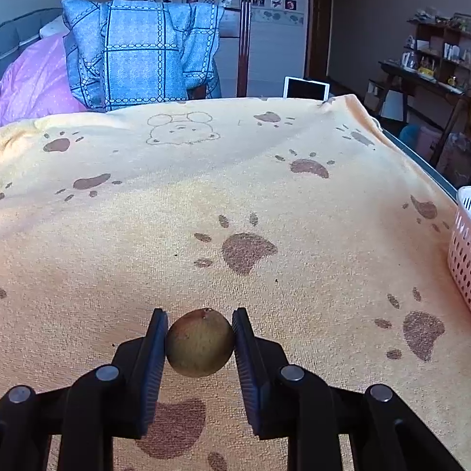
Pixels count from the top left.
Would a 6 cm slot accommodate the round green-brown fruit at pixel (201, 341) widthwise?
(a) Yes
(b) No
a

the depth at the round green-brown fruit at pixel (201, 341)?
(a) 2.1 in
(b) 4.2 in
b

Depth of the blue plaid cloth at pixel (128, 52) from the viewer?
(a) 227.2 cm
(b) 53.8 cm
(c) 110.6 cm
b

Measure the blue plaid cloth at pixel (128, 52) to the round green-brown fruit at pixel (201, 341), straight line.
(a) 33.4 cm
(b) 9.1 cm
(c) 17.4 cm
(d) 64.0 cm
d

